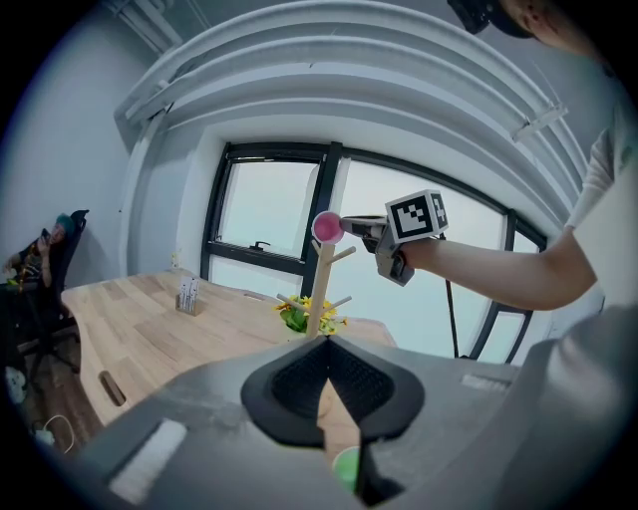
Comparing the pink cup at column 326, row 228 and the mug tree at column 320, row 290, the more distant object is the pink cup.
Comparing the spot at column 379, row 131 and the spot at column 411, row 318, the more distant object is the spot at column 411, row 318.
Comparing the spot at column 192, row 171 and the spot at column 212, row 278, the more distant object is the spot at column 212, row 278.
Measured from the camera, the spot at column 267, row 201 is 106.1cm away.
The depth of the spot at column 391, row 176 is 95.0cm.
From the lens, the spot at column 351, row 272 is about 104.5cm away.
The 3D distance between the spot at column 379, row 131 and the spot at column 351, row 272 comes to 91.5cm.
